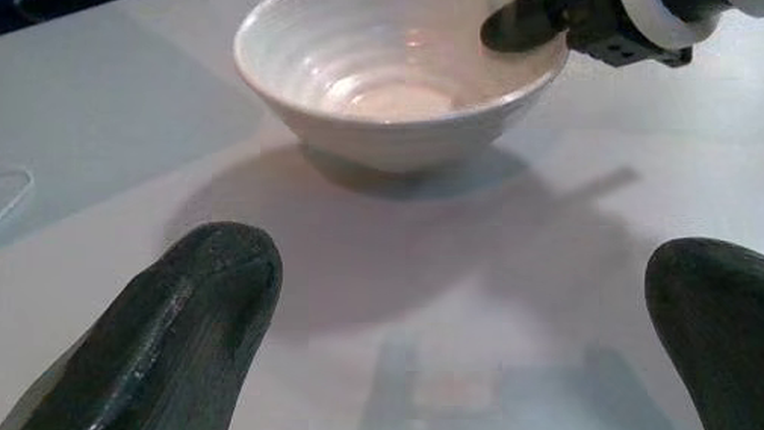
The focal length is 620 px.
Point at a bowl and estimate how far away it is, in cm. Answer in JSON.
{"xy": [366, 56], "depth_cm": 36.6}
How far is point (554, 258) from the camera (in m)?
0.28
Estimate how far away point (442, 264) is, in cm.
28.0
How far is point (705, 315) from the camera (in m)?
0.09
